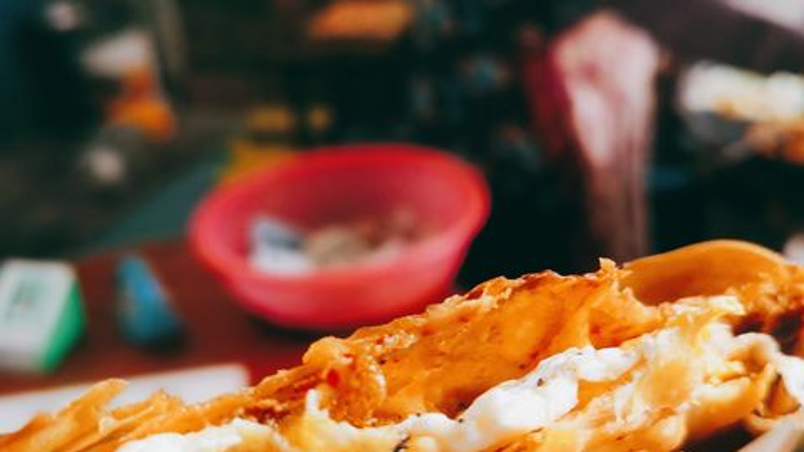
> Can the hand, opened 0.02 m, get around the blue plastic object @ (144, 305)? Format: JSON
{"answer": false}
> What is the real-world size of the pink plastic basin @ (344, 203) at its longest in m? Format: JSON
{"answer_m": 0.28}
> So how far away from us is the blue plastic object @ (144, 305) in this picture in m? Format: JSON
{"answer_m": 1.26}
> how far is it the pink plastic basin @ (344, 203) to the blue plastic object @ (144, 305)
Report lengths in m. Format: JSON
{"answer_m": 0.22}
